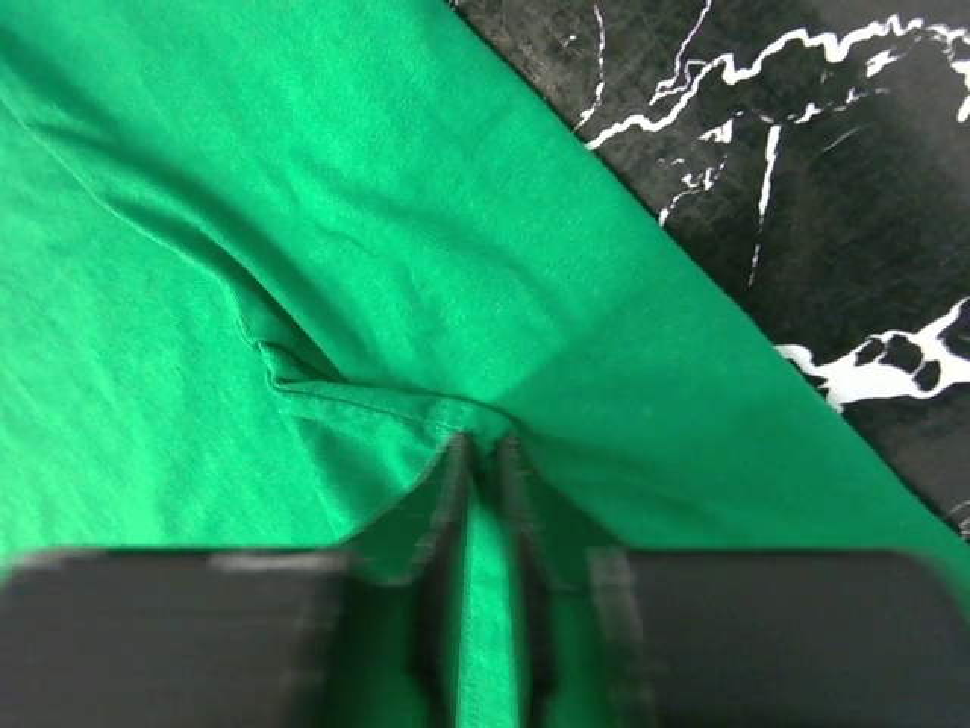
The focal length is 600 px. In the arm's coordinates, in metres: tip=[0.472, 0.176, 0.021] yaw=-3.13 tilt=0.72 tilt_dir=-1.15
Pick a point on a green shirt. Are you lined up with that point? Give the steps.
Green shirt: pixel (379, 228)
Where the gripper would land, going straight down: (490, 441)
Error right in the picture ≈ -0.028 m
Error up in the picture ≈ 0.054 m
Picture right, in the arm's axes = (cos(yaw), sin(yaw)) = (cos(-3.13), sin(-3.13)) = (-1.000, -0.012)
Picture up, in the arm's axes = (-sin(yaw), cos(yaw)) = (0.012, -1.000)
Move = error right * picture right + error up * picture up = -0.028 * (-1.000, -0.012) + 0.054 * (0.012, -1.000) = (0.029, -0.054) m
Target = tip + move = (0.472, 0.176) + (0.029, -0.054) = (0.501, 0.122) m
Length of the move = sqrt(0.029^2 + (-0.054)^2) = 0.061 m
Lined up (within 0.02 m)? 0.061 >= 0.02, so no
